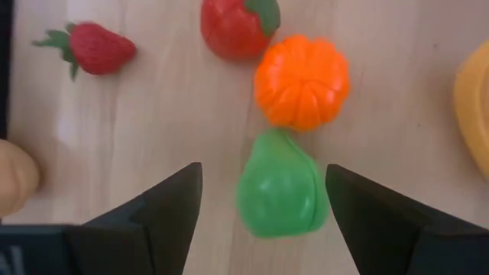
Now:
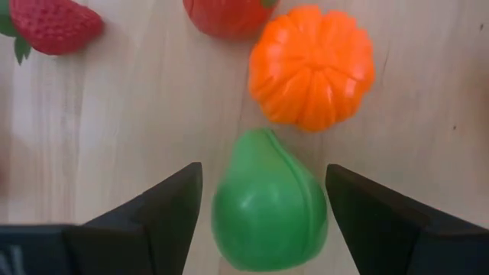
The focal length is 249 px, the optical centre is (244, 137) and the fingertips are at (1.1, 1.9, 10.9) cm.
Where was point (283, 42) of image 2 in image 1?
[279, 64]
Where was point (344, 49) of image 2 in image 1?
[325, 67]
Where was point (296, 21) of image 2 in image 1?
[289, 47]
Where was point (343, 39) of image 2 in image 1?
[324, 59]
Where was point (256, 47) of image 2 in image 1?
[259, 68]
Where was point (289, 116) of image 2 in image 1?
[285, 119]
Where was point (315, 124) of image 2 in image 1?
[305, 125]
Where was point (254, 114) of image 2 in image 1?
[258, 118]
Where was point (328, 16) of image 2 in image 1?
[313, 43]
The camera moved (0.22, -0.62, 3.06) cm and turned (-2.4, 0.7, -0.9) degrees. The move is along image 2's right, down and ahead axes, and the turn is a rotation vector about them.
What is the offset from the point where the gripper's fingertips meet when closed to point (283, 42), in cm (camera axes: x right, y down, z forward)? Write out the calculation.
In image 1: (279, 64)
Lens distortion: small
Without the rotation = (279, 64) rotated by (2.4, -0.7, 0.9) degrees = (278, 53)
Parallax in y = 53 - 42 = 11 px
Pixels from centre = 53 - 137 = -84 px
Depth = (focal length * move down - pixels from centre * move ahead) / parallax = (249 * (-0.62) - (-84) * 3.06) / 11 = (-154.38 - (-257.04)) / 11 = 102.66 / 11 = 9.3 cm
Right of the camera = (x - centre x) * depth / focal length = (283 - 244) * 9.3 / 249 = 1.5 cm
Down from the camera = (y - centre y) * depth / focal length = (42 - 137) * 9.3 / 249 = -3.5 cm
Offset = (right, down, depth) - fingertips = (1.5, -3.5, 9.3) - (1.1, 1.9, 10.9) = (0.4, -5.4, -1.6) cm
Would the fingertips close on that exact spot? no
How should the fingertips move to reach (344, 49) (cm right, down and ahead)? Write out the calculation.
In image 1: (325, 67)
Lens distortion: small
Without the rotation = (325, 67) rotated by (2.4, -0.7, 0.9) degrees = (324, 57)
Parallax in x = 324 - 344 = -20 px
Pixels from centre = 324 - 244 = 80 px
Depth = (focal length * move right - pixels from centre * move ahead) / parallax = (249 * 0.22 - 80 * 3.06) / (-20) = (54.78 - 244.8) / (-20) = -190.02 / (-20) = 9.5 cm
Right of the camera = (x - centre x) * depth / focal length = (344 - 244) * 9.5 / 249 = 3.8 cm
Down from the camera = (y - centre y) * depth / focal length = (49 - 137) * 9.5 / 249 = -3.4 cm
Offset = (right, down, depth) - fingertips = (3.8, -3.4, 9.5) - (1.1, 1.9, 10.9) = (2.7, -5.3, -1.4) cm
Would the fingertips close on that exact spot? no
